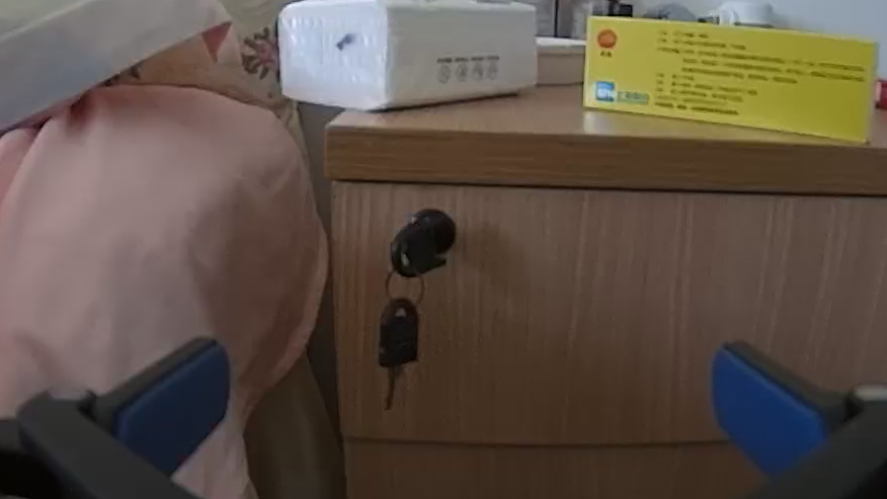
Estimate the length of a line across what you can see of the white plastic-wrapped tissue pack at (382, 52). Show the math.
Real size: about 15.5 cm
Edge pixels: (280, 52), (536, 52)
Size in pixels = 536 - 280 = 256 px
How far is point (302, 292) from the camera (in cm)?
51.9
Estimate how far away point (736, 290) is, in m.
0.357
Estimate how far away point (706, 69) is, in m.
0.377
